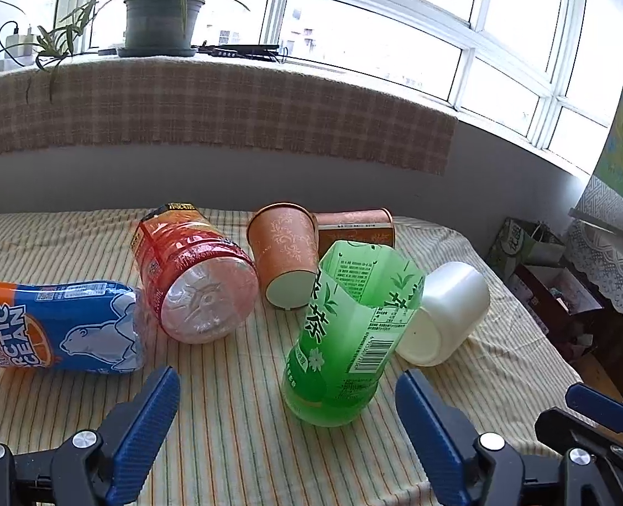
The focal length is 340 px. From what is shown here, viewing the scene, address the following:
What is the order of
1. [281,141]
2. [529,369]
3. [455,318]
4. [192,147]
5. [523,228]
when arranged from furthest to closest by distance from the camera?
[523,228], [281,141], [192,147], [529,369], [455,318]

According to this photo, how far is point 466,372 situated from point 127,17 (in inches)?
28.03

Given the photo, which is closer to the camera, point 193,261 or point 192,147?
point 193,261

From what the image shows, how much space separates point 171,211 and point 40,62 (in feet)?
1.062

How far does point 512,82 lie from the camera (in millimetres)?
1439

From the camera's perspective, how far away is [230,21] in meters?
1.008

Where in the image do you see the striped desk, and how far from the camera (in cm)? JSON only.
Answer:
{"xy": [228, 486], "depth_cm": 16.5}

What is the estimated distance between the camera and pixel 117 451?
5.9 centimetres

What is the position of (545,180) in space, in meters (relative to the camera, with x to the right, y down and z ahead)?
(0.651, -0.215, 0.771)

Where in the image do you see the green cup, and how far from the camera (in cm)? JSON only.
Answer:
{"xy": [352, 334], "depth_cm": 16.8}

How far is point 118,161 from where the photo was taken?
1.467 feet

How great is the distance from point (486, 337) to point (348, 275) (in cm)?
23.1

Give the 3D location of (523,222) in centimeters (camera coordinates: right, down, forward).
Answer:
(59.3, -9.6, 82.0)

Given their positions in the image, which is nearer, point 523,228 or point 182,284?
point 182,284

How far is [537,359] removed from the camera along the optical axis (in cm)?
33.2

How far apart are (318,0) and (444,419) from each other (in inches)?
54.52

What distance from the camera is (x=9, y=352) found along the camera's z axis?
15.2 cm

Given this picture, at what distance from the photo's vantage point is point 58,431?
153mm

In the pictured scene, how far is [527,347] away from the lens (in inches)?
13.63
